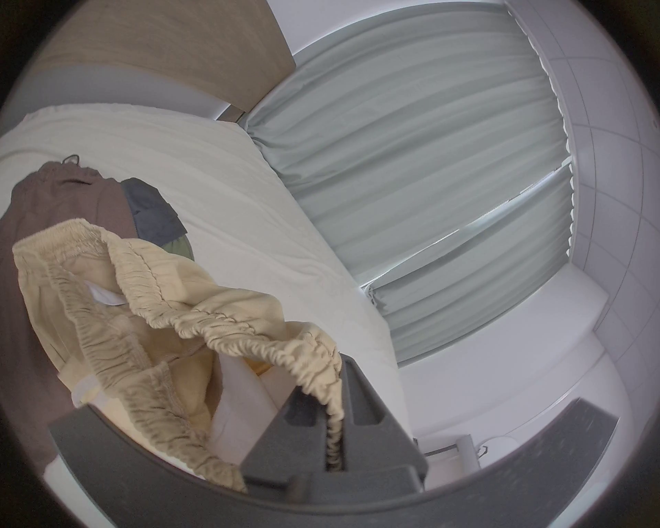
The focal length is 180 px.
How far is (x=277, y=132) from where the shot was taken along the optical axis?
0.864 m

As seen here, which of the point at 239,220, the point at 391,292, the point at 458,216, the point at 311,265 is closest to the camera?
the point at 239,220

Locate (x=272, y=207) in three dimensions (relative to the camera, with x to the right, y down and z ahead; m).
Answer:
(-0.246, -0.245, 0.727)

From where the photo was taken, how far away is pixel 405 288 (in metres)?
1.375

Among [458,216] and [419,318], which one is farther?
[419,318]

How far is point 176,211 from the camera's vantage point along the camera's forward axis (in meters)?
0.292

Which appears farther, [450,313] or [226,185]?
[450,313]

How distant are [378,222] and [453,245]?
62.5 centimetres

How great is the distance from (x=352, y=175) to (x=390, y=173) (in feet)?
0.760

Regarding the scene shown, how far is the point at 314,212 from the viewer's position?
3.740 ft

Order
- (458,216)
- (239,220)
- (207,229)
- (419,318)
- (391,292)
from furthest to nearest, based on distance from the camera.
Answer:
1. (419,318)
2. (391,292)
3. (458,216)
4. (239,220)
5. (207,229)

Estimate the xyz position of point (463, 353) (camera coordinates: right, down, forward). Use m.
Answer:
(1.515, 1.014, 1.589)

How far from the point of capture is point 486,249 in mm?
1148

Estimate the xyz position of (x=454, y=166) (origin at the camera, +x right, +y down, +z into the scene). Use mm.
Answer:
(799, -630, 905)

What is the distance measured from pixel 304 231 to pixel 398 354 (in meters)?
1.728

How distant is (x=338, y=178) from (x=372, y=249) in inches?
21.32

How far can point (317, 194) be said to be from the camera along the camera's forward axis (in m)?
1.079

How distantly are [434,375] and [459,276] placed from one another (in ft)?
4.020

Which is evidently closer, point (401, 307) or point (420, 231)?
point (420, 231)

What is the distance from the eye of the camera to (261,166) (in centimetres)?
83.2

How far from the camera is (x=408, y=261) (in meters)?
1.285

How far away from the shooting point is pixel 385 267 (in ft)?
4.333

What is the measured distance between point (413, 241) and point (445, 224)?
26.6cm
